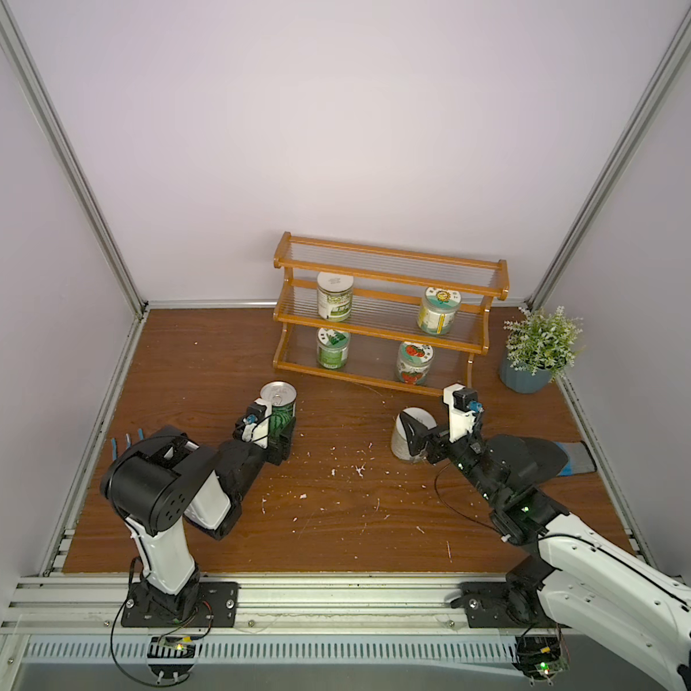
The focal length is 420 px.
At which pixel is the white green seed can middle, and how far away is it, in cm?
(334, 289), 91.9 cm
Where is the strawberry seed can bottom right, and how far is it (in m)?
(413, 367), 0.985 m
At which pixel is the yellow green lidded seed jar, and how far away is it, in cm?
(439, 310), 90.6 cm
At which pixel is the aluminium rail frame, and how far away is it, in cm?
(283, 619), 74.0 cm
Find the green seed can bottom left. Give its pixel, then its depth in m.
(333, 345), 1.012 m
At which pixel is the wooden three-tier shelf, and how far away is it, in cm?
(390, 319), 99.0 cm
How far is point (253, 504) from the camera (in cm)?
86.7
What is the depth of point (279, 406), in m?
0.853
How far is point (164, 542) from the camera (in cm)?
56.2
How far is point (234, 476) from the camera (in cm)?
71.6
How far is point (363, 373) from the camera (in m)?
1.060
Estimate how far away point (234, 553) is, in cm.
81.7
